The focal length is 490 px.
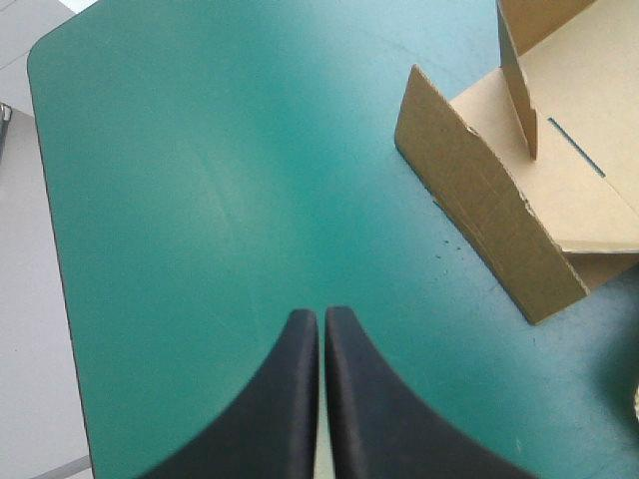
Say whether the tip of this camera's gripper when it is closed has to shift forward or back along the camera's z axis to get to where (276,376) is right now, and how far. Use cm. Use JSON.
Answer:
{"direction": "back", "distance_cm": 3.5}

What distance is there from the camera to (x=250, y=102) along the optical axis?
0.49 metres

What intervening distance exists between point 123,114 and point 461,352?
0.42 metres

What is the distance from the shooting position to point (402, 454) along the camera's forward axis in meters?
0.06

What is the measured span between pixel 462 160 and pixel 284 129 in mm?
192

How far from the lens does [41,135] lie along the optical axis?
0.58m

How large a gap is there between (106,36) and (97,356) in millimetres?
366

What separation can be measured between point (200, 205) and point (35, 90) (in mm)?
296

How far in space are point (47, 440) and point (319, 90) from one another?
151.1 cm

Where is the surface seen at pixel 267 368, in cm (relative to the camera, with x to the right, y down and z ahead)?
(-0.9, 2.8, 8.8)

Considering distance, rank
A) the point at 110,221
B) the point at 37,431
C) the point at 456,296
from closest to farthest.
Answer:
the point at 456,296, the point at 110,221, the point at 37,431

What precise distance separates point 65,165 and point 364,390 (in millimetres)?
565

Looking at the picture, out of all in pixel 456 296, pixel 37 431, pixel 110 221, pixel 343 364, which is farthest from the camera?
pixel 37 431

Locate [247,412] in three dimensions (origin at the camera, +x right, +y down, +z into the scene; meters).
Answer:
(-0.010, 0.030, 0.075)

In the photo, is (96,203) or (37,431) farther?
(37,431)

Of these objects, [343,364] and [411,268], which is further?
[411,268]

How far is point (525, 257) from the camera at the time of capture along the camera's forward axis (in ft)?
1.08

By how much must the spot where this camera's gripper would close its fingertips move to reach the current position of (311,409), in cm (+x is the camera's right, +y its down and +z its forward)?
(-0.2, 0.2, -3.5)

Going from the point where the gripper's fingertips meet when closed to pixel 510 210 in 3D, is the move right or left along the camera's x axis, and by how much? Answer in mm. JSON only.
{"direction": "right", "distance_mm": 123}

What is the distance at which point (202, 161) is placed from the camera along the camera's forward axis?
0.49 meters

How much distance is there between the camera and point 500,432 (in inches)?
13.66

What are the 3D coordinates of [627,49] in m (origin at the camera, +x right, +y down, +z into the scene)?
(0.238, -0.127, 0.381)

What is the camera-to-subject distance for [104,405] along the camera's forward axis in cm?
46.6

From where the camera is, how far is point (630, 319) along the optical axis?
33.7cm

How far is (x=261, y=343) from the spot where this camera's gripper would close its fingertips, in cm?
31.9

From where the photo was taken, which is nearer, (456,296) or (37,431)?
(456,296)

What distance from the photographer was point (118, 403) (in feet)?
1.51
